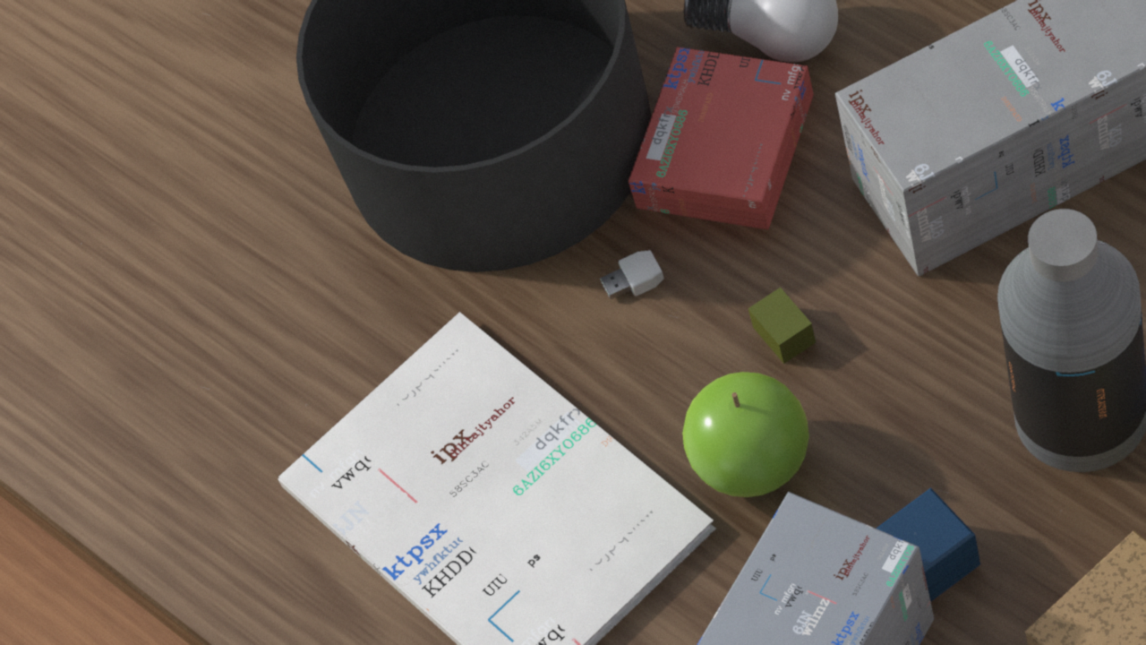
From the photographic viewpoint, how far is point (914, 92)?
156.6 cm

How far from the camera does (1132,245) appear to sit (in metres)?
1.588

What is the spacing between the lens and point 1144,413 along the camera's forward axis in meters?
1.518

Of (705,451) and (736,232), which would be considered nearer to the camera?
(705,451)

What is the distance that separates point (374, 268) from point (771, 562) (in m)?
0.322

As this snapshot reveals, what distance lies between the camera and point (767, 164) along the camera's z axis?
1.622 m

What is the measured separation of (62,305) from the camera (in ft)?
5.549

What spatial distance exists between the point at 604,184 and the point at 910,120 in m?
0.168

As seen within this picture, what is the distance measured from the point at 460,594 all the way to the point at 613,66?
27.2 centimetres

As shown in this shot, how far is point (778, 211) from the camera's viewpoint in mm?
1638

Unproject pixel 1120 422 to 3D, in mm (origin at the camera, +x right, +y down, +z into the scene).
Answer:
(256, 47, 1497)

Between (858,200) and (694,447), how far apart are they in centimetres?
18.5

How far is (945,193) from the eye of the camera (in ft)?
5.099

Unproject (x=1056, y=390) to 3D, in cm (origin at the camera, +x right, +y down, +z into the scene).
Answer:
(22.1, 3.1, 146.5)

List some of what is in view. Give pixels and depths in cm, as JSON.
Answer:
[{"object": "cube", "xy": [936, 540], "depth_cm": 148.4}, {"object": "box", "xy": [722, 138], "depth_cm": 163.5}]

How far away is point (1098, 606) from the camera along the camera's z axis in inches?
57.33
